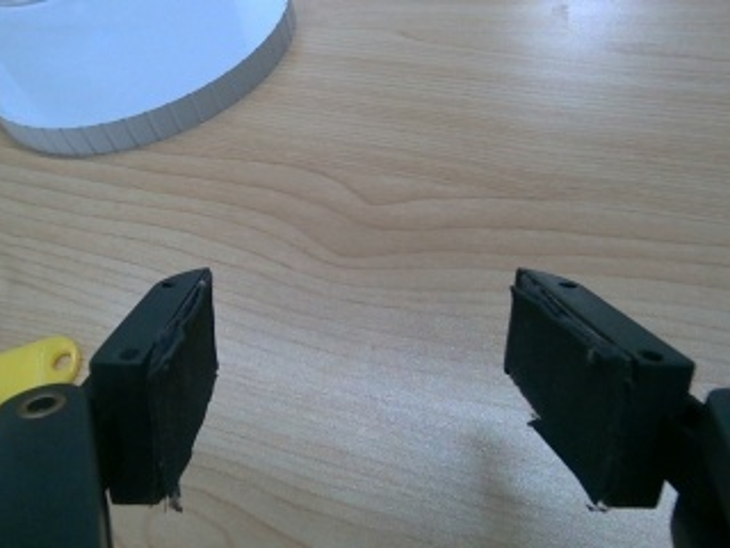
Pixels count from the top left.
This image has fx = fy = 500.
How much is the distance from the surface at [482, 103] to the surface at [496, 78] in meters?

0.017 m

Find the depth of the surface at [322, 51].
(A) 0.242 m
(B) 0.438 m

(A)

Distance from camera to the surface at [1, 240]: does it exceed 0.4 m?
(A) Yes
(B) No

(B)

Tell me how far it is between the surface at [553, 74] and the surface at [1, 240].
(A) 0.133 m
(B) 0.240 m

(B)

Please compute the straight-line distance between the surface at [322, 51] and the surface at [464, 229].
(A) 0.129 m
(B) 0.273 m

(A)

For my depth test, please say which of the surface at [167, 526] and the surface at [553, 74] is the farther object.
(A) the surface at [167, 526]
(B) the surface at [553, 74]

(B)

I need to know if the surface at [464, 229] is closer than 0.4 m to the camera.
(A) Yes
(B) No

(A)

What depth does the camera see the surface at [496, 78] at?
(A) 0.215 m
(B) 0.150 m

(A)

